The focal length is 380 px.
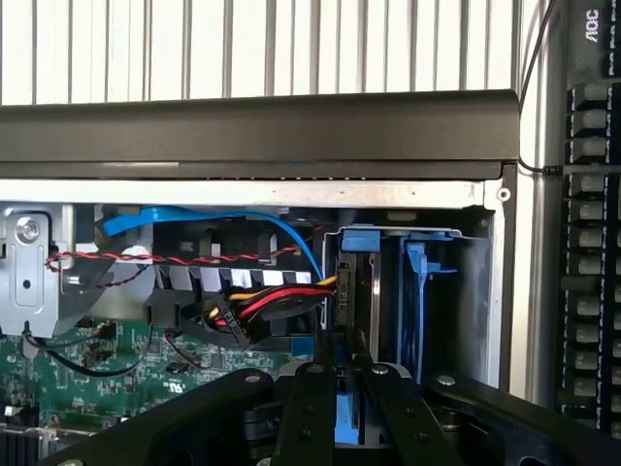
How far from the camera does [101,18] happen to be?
364 mm

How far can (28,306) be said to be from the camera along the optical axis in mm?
262

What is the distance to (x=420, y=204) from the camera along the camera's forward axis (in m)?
0.150

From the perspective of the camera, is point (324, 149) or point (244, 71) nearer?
point (324, 149)

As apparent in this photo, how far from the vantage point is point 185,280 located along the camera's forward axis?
24.7 cm

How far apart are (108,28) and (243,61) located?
0.465ft

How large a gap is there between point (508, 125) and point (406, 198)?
0.047m

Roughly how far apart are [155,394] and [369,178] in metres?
0.297

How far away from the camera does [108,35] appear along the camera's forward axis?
364mm

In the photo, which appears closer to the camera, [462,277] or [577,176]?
[462,277]

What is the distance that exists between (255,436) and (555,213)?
29.3 centimetres

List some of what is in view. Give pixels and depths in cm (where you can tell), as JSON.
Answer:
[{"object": "keyboard", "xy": [586, 251], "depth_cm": 26.9}, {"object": "blue cable", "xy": [195, 217]}, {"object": "disk", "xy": [375, 301], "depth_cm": 17.6}, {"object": "blue rails", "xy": [360, 240], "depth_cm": 16.6}]

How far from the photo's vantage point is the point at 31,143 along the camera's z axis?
0.587 ft

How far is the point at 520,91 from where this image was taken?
0.305 meters

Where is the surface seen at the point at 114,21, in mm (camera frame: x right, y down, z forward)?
(-188, -207, 363)

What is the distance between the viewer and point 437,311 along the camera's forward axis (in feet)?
0.689

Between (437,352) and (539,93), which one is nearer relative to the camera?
(437,352)

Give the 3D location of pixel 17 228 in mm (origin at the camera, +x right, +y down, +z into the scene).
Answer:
(-204, -6, 264)
